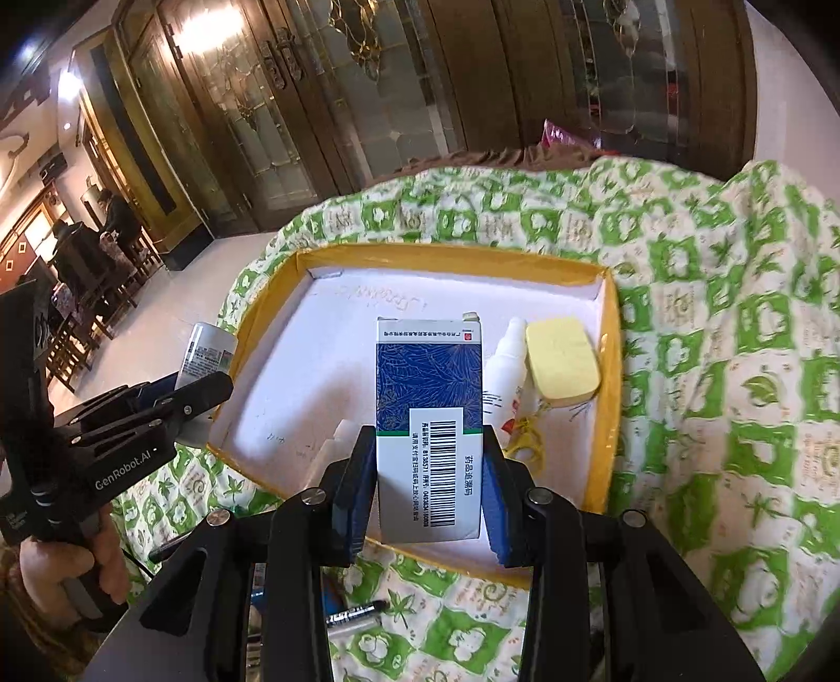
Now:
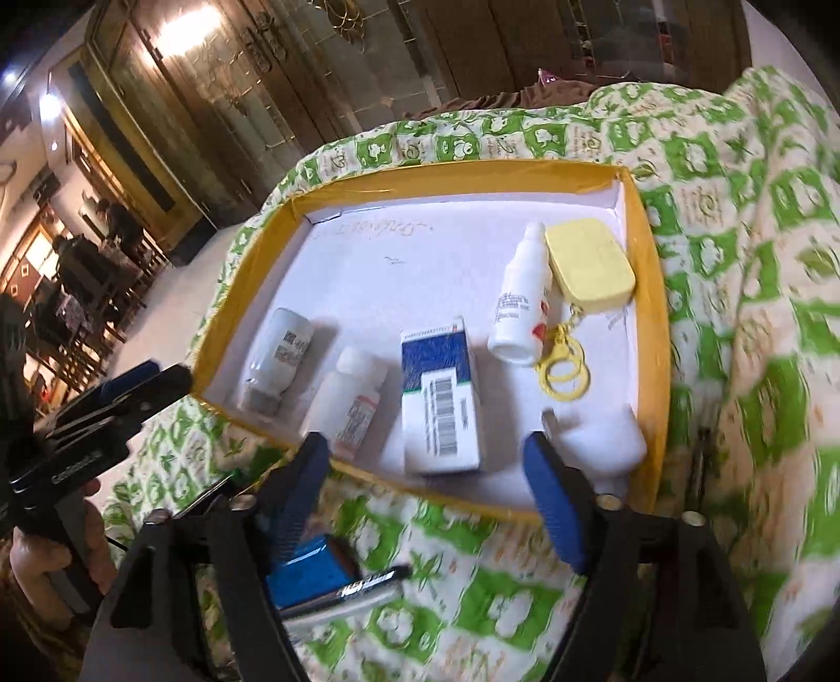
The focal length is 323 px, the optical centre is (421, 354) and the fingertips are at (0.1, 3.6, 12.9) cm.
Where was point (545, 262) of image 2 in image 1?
[522, 360]
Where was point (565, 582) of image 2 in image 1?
[512, 622]
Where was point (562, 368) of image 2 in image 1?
[524, 454]
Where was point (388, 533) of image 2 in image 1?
[370, 574]
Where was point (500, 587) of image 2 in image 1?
[459, 623]
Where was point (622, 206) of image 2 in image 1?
[601, 301]
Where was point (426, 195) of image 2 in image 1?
[422, 270]
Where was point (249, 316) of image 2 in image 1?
[250, 364]
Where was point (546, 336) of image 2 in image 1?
[514, 427]
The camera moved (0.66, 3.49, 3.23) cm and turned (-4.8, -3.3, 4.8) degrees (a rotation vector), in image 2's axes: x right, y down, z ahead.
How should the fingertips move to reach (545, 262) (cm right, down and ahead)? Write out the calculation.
Match in image 1: (522, 360)
Lens distortion: too large to triangulate
Estimated depth ≈ 17.4 cm
Right of the camera ≈ 7.3 cm
Down from the camera ≈ -5.4 cm
Offset = (right, down, depth) - fingertips = (7.3, -5.4, 17.4) - (0.1, 3.6, 12.9) = (7.2, -9.0, 4.5) cm
Between the fingers? no
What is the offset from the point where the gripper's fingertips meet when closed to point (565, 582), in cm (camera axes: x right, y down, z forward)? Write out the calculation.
Match in image 1: (512, 622)
Lens distortion: too large to triangulate
Estimated depth ≈ 11.3 cm
Right of the camera ≈ 6.8 cm
Down from the camera ≈ 10.7 cm
Offset = (right, down, depth) - fingertips = (6.8, 10.7, 11.3) - (0.1, 3.6, 12.9) = (6.7, 7.1, -1.6) cm
Between the fingers? no
